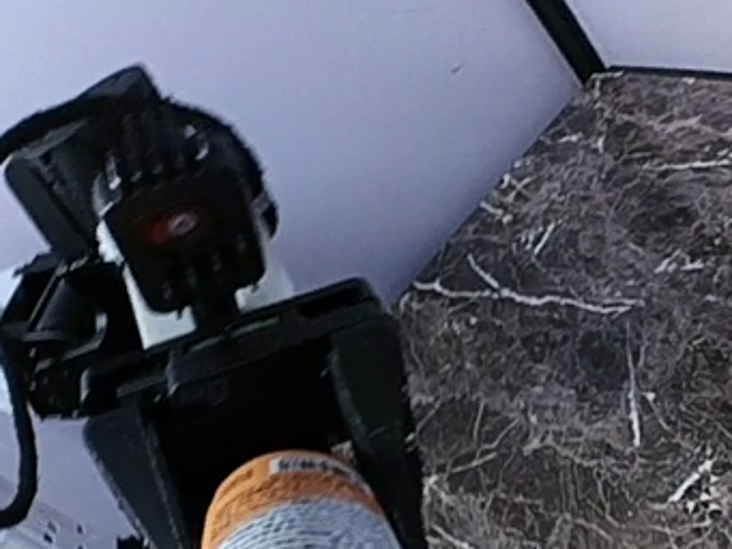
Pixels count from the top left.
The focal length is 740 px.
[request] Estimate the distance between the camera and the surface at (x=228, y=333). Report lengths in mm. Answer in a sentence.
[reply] I'd estimate 228 mm.
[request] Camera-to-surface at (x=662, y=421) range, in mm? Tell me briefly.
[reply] About 478 mm from the camera.
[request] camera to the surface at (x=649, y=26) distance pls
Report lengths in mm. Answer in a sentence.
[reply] The surface at (x=649, y=26) sits about 755 mm away.
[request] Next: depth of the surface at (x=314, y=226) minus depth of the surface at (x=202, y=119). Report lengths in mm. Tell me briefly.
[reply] 620 mm behind.
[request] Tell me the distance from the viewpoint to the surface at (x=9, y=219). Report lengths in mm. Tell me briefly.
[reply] Maybe 645 mm.
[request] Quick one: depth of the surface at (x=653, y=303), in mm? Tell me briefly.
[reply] 556 mm from the camera.
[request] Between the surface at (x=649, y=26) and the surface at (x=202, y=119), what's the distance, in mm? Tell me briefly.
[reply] roughly 725 mm
